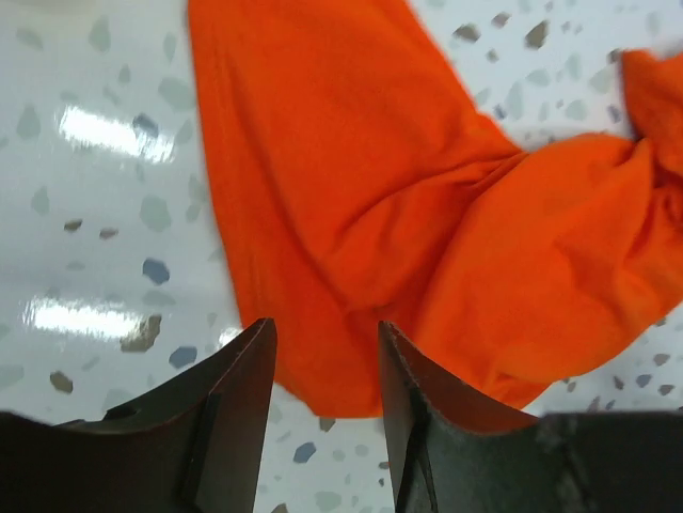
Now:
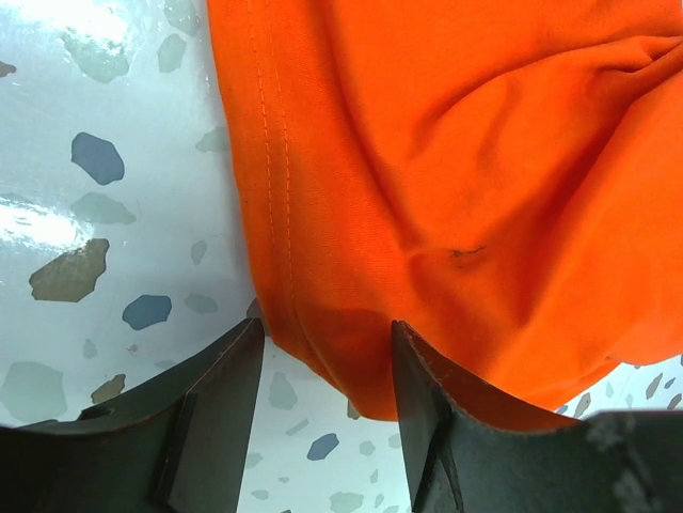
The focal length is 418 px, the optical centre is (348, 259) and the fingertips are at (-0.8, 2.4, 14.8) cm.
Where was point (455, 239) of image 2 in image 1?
[369, 300]
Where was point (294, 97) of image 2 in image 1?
[259, 229]
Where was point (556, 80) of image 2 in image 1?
[423, 195]
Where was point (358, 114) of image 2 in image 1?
[298, 232]
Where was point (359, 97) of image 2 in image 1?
[297, 222]
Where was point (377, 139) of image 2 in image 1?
[310, 243]
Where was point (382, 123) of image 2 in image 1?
[313, 234]
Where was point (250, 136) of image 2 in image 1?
[235, 251]
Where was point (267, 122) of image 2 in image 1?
[245, 242]
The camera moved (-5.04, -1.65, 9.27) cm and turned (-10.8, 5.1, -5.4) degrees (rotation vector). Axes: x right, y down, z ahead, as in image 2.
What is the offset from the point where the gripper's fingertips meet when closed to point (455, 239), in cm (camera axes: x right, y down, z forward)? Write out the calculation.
In image 1: (369, 300)
Lens distortion: small
With the camera's turn undone = (369, 300) rotated by (10.8, -5.1, 5.4) degrees = (331, 221)
Shift in x = 331 - 455 = -124 px
Pixels from centre = 331 - 348 = -17 px
Depth = (focal length * move right - pixels from centre * move ahead) / shift = (418 * (-5.04) - (-17) * 9.27) / (-124) = (-2106.72 - (-157.59)) / (-124) = -1949.13 / (-124) = 15.7 cm
Right of the camera = (x - centre x) * depth / focal length = (455 - 348) * 15.7 / 418 = 4.0 cm
Down from the camera = (y - centre y) * depth / focal length = (239 - 259) * 15.7 / 418 = -0.8 cm
From the fingertips = (right, down, depth) - fingertips = (4.0, -0.8, 15.7) - (-0.8, 2.4, 14.8) = (4.8, -3.2, 0.9) cm
Between the fingers? no
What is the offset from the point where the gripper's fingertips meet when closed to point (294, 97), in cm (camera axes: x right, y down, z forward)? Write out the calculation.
In image 1: (259, 229)
Lens distortion: small
With the camera's turn undone = (259, 229) rotated by (10.8, -5.1, 5.4) degrees = (223, 135)
Shift in x = 223 - 294 = -71 px
Pixels from centre = 223 - 348 = -125 px
Depth = (focal length * move right - pixels from centre * move ahead) / shift = (418 * (-5.04) - (-125) * 9.27) / (-71) = (-2106.72 - (-1158.75)) / (-71) = -947.97 / (-71) = 13.4 cm
Right of the camera = (x - centre x) * depth / focal length = (294 - 348) * 13.4 / 418 = -1.7 cm
Down from the camera = (y - centre y) * depth / focal length = (97 - 259) * 13.4 / 418 = -5.2 cm
From the fingertips = (right, down, depth) - fingertips = (-1.7, -5.2, 13.4) - (-0.8, 2.4, 14.8) = (-0.9, -7.6, -1.4) cm
Between the fingers? no
